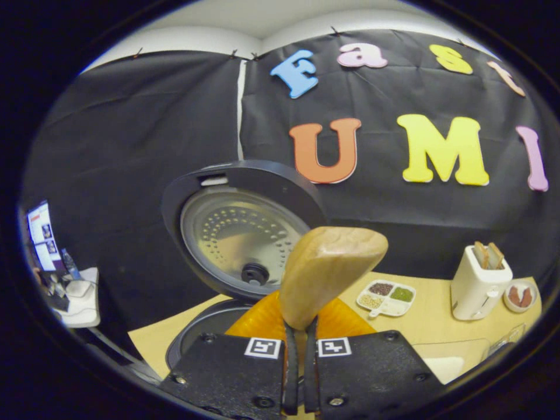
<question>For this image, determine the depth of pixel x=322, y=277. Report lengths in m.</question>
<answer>around 0.073 m</answer>
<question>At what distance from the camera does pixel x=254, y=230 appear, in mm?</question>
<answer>around 209 mm</answer>
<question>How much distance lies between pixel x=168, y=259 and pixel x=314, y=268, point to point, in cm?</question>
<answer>around 101.2 cm</answer>
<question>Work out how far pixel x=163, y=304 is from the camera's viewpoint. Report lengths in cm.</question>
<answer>around 76.1 cm</answer>
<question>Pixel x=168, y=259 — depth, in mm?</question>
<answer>around 834 mm</answer>
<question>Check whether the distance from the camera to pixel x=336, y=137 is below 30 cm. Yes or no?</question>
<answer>no</answer>
